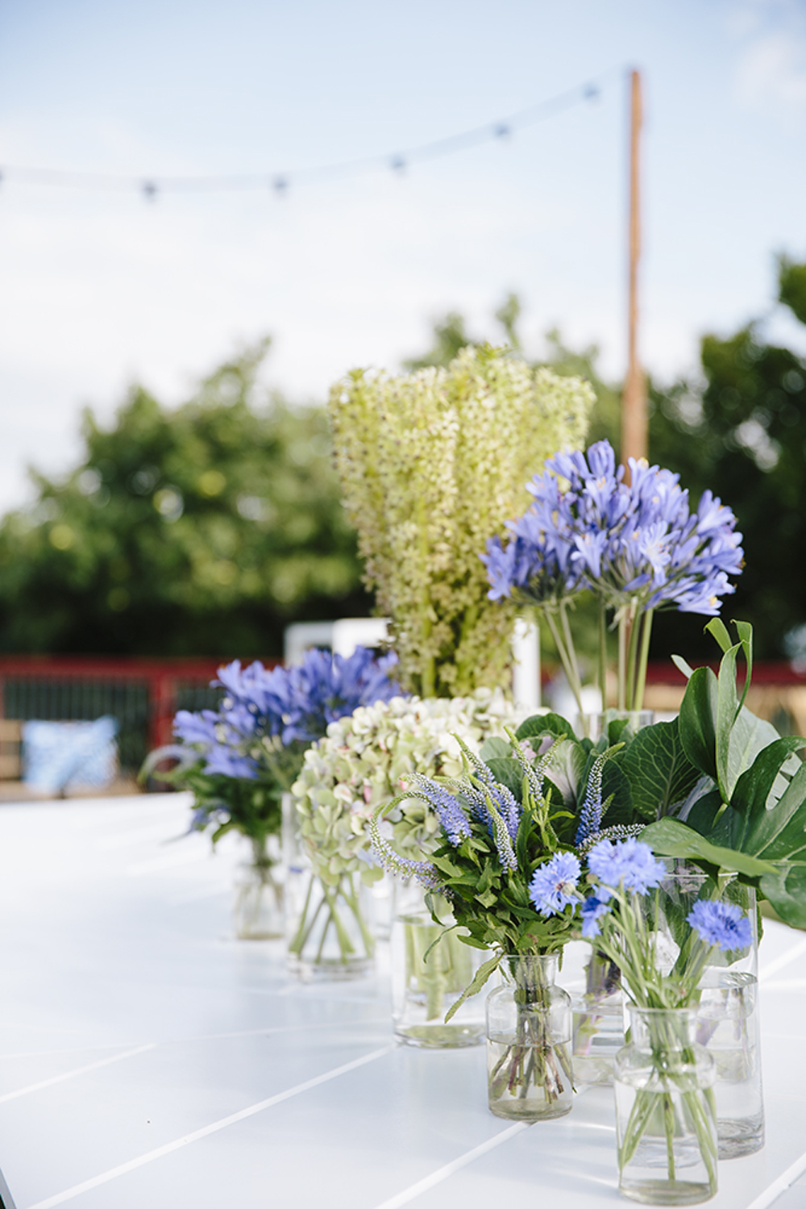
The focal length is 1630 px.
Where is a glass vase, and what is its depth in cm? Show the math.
Location: (721, 1005)
Endpoints: (695, 867), (750, 1152)
Size in the image = √((750 − 695)² + (1152 − 867)²) = 290 px
Physical size ≈ 22.3 cm
Distance = focal length × physical size / size in the image = 1630 × 22.3 / 290 = 125.3 cm
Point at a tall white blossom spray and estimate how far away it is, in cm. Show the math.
Location: (446, 498)
Endpoints: (424, 694), (465, 348)
Size in the image = √((465 − 424)² + (694 − 348)²) = 348 px
Physical size ≈ 37.3 cm
Distance = focal length × physical size / size in the image = 1630 × 37.3 / 348 = 174.7 cm
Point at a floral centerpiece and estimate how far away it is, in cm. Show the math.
Location: (503, 908)
Endpoints: (488, 745), (539, 1119)
Size in the image = √((539 − 488)² + (1119 − 745)²) = 377 px
Physical size ≈ 30.7 cm
Distance = focal length × physical size / size in the image = 1630 × 30.7 / 377 = 132.7 cm
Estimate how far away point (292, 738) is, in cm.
177.4
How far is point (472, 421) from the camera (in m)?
1.719
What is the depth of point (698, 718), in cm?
129.6
